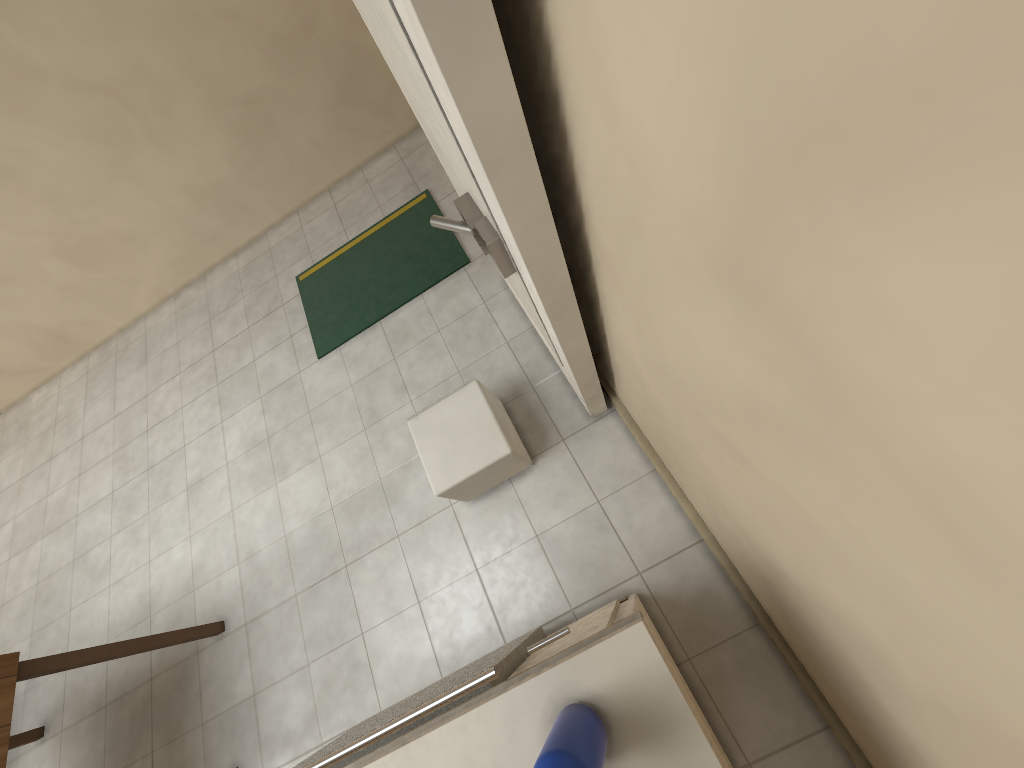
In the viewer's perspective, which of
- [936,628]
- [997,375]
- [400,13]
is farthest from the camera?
[400,13]

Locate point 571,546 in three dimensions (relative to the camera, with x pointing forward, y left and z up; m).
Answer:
(1.605, -0.243, -0.665)

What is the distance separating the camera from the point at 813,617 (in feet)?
2.68

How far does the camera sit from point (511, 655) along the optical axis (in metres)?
1.09

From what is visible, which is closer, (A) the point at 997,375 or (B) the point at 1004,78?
(B) the point at 1004,78

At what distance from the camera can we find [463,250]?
7.648ft

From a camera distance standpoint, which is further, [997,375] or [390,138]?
[390,138]

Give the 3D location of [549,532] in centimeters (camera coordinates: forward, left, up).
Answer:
(164.9, -15.8, -62.4)

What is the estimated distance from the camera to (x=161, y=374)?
2812 millimetres

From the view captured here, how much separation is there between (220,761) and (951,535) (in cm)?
265.8

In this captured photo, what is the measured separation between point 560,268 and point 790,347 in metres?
0.52

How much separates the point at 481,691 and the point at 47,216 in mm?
3590

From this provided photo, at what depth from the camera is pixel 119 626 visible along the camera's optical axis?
214.9 cm

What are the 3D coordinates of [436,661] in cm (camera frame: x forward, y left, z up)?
(160.7, 30.9, -113.7)

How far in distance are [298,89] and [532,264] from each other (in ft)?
8.78

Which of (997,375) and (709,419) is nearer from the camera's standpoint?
(997,375)

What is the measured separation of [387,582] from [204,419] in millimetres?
1724

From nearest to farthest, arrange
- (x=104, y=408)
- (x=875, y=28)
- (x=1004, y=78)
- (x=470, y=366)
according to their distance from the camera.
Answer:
(x=1004, y=78) → (x=875, y=28) → (x=470, y=366) → (x=104, y=408)

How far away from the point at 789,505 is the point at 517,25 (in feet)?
2.63

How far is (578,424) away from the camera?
1772 mm

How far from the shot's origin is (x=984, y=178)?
6.99 inches

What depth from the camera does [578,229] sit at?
82.4 cm

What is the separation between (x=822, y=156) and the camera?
0.795 feet
